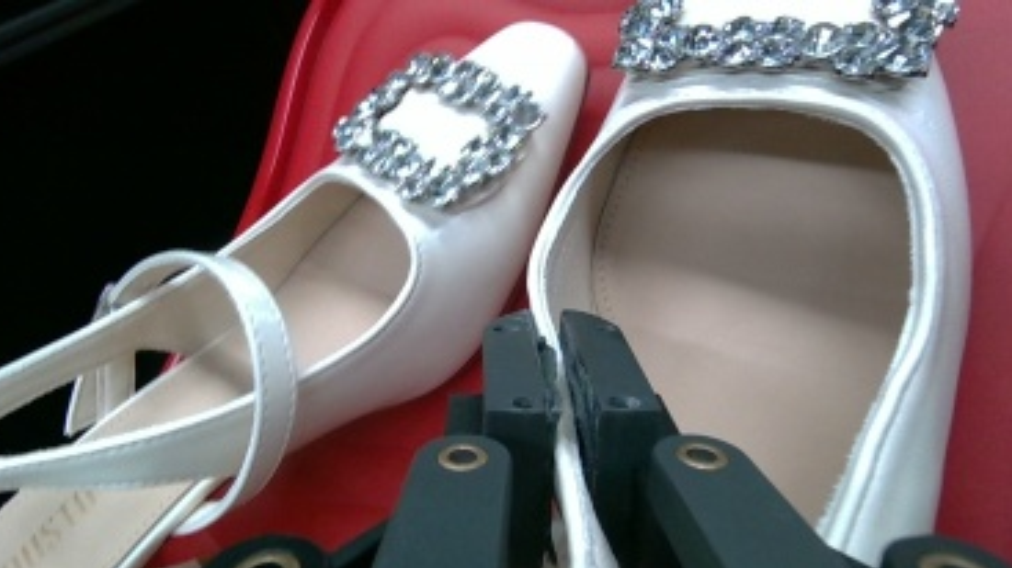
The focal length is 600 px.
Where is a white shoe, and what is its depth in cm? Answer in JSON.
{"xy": [368, 279], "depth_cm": 18.6}
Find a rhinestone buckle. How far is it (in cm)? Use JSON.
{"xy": [437, 186], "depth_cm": 14.6}
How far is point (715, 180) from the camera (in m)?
0.146
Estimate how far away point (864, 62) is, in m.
0.097
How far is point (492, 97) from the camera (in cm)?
15.2
